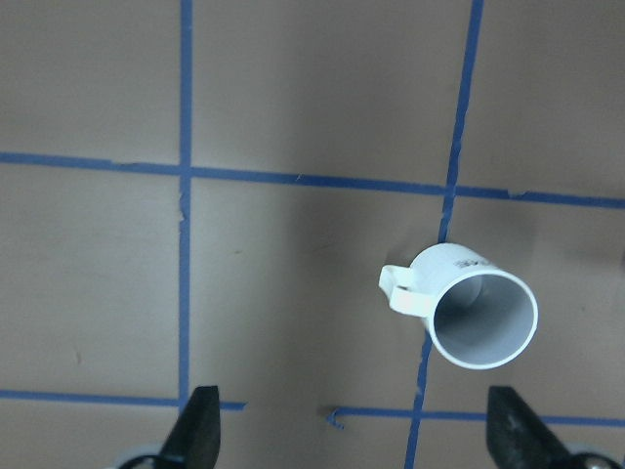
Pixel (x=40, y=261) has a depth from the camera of 0.421 m.
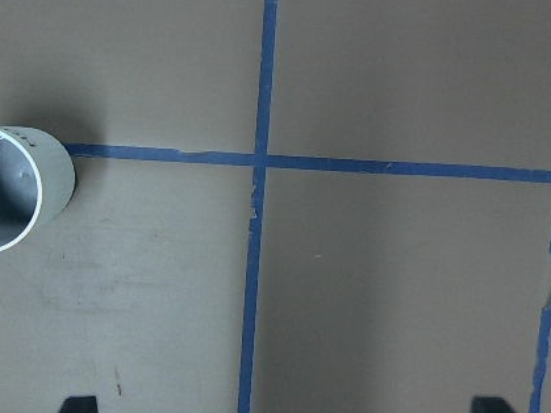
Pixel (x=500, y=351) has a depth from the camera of 0.517 m.
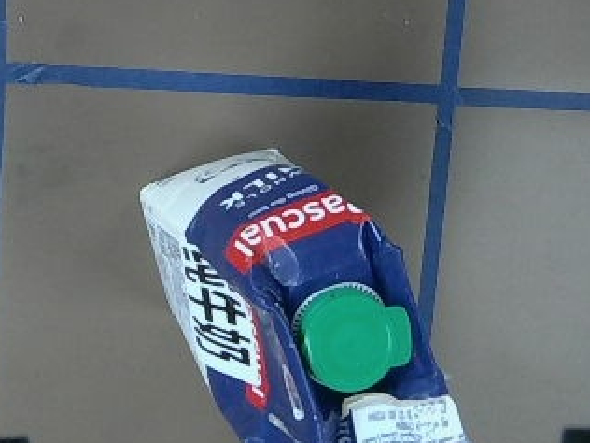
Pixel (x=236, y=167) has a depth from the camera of 0.369 m.
